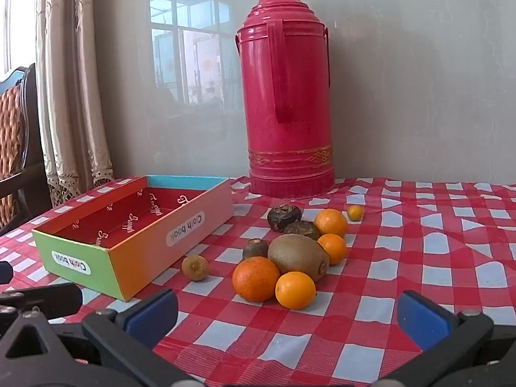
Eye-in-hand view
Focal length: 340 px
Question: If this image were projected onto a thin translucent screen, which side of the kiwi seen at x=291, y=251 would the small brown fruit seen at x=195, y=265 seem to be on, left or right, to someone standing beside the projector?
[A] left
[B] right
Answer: A

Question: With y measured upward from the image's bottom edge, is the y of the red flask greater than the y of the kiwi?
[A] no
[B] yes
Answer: B

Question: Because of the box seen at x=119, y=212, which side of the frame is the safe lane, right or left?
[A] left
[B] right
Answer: B

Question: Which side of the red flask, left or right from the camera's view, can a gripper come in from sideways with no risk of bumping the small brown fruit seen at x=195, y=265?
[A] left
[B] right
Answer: B

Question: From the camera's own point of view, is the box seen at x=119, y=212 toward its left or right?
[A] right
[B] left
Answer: B

